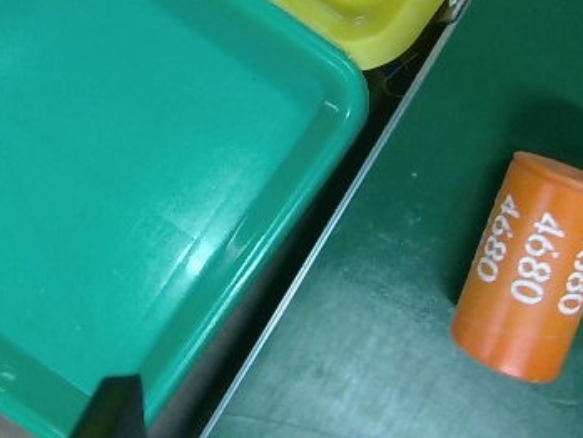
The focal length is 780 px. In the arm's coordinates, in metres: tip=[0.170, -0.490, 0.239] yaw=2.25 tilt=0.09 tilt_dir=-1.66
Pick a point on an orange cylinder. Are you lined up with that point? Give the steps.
Orange cylinder: at (557, 213)
Spot straight below the gripper: (371, 222)
Offset right in the image ≈ 0.070 m
Offset up in the image ≈ 0.010 m
Image right, in the arm's axes = (cos(yaw), sin(yaw)) = (cos(2.25), sin(2.25)) = (-0.628, 0.778)
Image up, in the arm's axes = (-sin(yaw), cos(yaw)) = (-0.778, -0.628)
Move = offset right · image right + offset up · image up = 0.070 · (-0.628, 0.778) + 0.010 · (-0.778, -0.628) = (-0.052, 0.048) m
Goal = tip + move = (0.170, -0.490) + (-0.052, 0.048) = (0.118, -0.442) m
Length of the move = √((-0.052)² + 0.048²) = 0.071 m
Lined up (within 0.02 m)? 0.071 ≥ 0.02, so no
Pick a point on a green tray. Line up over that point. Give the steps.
Green tray: at (55, 132)
Spot straight below the gripper: (371, 222)
Offset right in the image ≈ -0.160 m
Offset up in the image ≈ 0.036 m
Image right, in the arm's axes = (cos(yaw), sin(yaw)) = (cos(2.25), sin(2.25)) = (-0.628, 0.778)
Image up, in the arm's axes = (-sin(yaw), cos(yaw)) = (-0.778, -0.628)
Move = offset right · image right + offset up · image up = -0.160 · (-0.628, 0.778) + 0.036 · (-0.778, -0.628) = (0.072, -0.147) m
Goal = tip + move = (0.170, -0.490) + (0.072, -0.147) = (0.242, -0.637) m
Length of the move = √(0.072² + (-0.147)²) = 0.164 m
Lined up before moving (within 0.02 m)? 0.164 ≥ 0.02, so no
